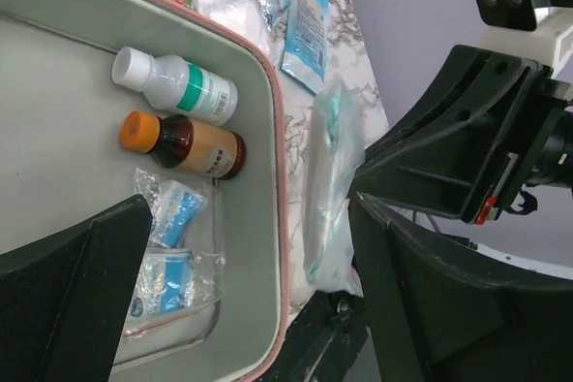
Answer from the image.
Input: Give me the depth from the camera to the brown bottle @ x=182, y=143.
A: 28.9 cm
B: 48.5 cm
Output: A
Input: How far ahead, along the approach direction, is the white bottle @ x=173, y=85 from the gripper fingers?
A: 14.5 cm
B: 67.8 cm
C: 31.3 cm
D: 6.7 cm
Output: A
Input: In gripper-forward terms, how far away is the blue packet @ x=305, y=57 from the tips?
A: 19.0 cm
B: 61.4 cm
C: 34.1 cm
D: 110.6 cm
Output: C
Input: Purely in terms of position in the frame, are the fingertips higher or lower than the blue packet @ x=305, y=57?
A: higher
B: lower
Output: B
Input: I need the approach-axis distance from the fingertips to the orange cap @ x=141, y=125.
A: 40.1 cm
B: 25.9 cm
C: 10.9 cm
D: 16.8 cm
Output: C
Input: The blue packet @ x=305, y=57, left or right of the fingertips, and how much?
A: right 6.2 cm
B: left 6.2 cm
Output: A
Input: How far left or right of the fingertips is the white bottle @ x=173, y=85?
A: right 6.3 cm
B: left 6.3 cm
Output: B
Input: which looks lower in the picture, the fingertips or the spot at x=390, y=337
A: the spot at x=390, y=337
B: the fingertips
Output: A
